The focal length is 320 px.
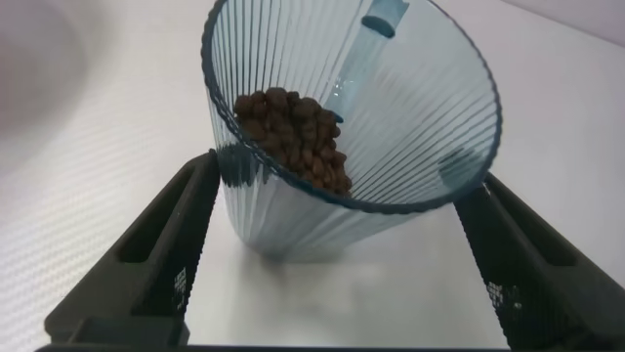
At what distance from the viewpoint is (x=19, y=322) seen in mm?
127

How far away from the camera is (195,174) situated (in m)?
0.101

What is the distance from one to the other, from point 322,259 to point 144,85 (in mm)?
144

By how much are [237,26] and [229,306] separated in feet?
0.392

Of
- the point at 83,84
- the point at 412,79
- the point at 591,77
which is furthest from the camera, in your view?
the point at 591,77

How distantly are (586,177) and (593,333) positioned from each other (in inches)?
10.19

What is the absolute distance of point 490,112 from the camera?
9.5 centimetres

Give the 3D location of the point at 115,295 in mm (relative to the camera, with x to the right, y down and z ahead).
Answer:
(-40, 24, 65)

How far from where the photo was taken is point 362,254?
6.96 inches

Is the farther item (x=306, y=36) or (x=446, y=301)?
(x=446, y=301)

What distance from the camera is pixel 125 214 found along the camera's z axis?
15.4 cm

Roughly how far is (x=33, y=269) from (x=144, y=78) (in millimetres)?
113

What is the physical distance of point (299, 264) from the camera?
0.543 ft

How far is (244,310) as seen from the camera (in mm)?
150

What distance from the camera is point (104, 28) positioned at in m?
0.195

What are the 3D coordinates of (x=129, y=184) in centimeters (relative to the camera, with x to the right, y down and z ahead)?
(-9.2, 0.2, 16.0)

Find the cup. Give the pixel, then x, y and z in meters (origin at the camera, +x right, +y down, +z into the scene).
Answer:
[392,98], at (0.034, -0.034, 0.132)

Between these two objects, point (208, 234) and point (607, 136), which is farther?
point (607, 136)
